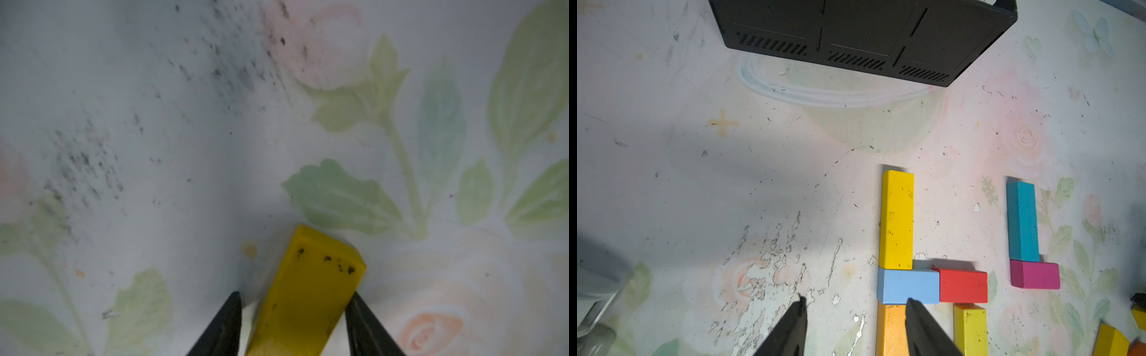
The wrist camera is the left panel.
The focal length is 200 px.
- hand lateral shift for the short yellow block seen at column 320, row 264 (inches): right: 0.5
